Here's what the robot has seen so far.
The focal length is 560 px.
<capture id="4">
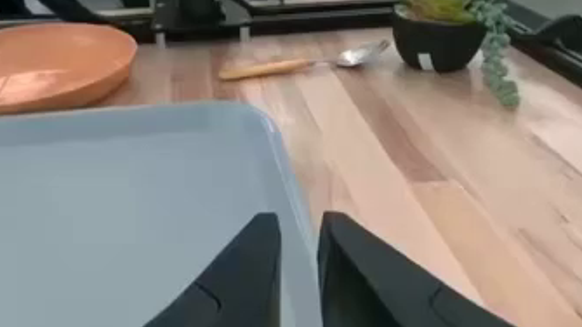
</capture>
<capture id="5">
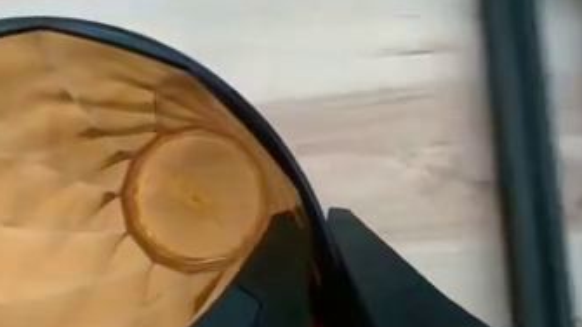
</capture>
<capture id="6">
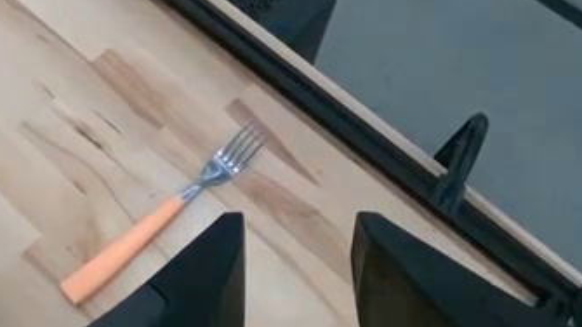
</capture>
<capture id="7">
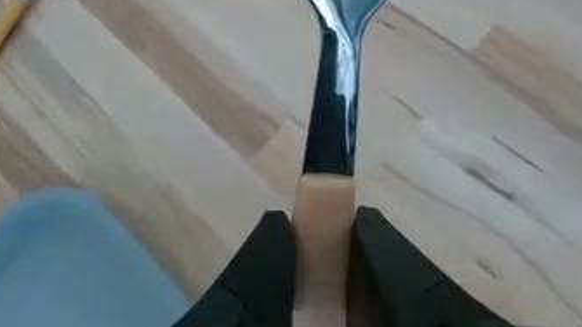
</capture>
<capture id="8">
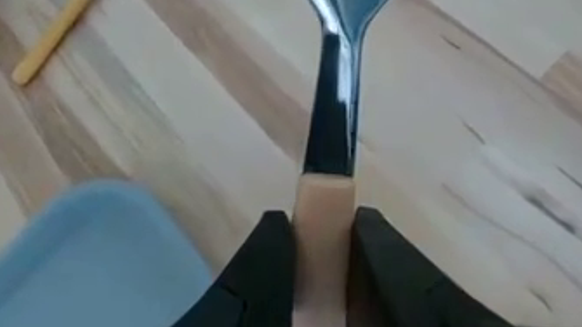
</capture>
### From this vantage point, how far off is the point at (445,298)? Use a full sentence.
From the lens, the point at (445,298) is about 7.3 cm away.

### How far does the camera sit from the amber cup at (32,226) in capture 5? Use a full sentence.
The depth at the amber cup at (32,226) in capture 5 is 13.4 cm.

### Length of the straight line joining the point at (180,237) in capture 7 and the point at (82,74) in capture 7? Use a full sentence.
Taking depth into account, the point at (180,237) in capture 7 and the point at (82,74) in capture 7 are 15.3 cm apart.

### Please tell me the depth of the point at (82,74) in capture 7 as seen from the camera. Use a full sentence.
The point at (82,74) in capture 7 appears at a camera distance of 40.8 cm.

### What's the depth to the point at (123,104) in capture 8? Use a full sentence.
The point at (123,104) in capture 8 is at a depth of 41.3 cm.

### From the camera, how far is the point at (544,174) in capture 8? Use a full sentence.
The point at (544,174) in capture 8 sits 31.0 cm from the camera.

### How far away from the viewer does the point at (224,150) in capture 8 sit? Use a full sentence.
The camera is separated from the point at (224,150) in capture 8 by 37.5 cm.

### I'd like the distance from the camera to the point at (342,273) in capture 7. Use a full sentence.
The distance from the camera to the point at (342,273) in capture 7 comes out to 7.9 cm.

